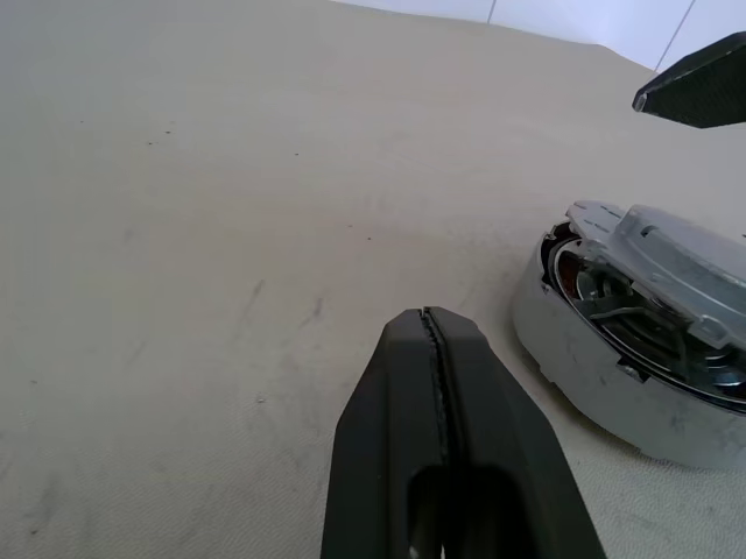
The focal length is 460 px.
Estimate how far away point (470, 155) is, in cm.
29.3
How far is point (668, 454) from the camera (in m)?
0.137
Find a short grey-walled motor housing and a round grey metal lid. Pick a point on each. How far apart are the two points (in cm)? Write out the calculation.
Short grey-walled motor housing: at (631, 299), depth ≈ 14.9 cm
Round grey metal lid: at (677, 261), depth ≈ 14.0 cm
Offset across the image ≈ 1.5 cm
Depth offset = 14.9 − 14.0 = 0.9 cm
Total distance = √(offset across the image² + depth offset²) = √(1.5² + 0.9²) = 1.7 cm
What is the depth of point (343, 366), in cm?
14.3
